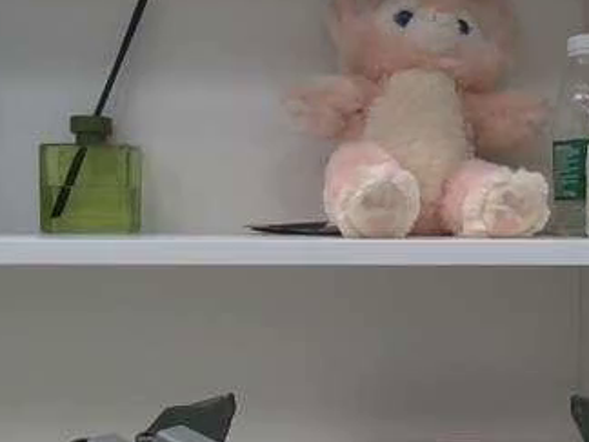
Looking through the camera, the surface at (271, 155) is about 76cm away.
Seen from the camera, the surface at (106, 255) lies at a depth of 53cm.
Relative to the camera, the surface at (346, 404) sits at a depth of 75cm.
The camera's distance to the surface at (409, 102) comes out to 64cm.
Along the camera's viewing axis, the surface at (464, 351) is 75cm out.
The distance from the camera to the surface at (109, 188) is 73cm.
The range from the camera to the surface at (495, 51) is 67cm.
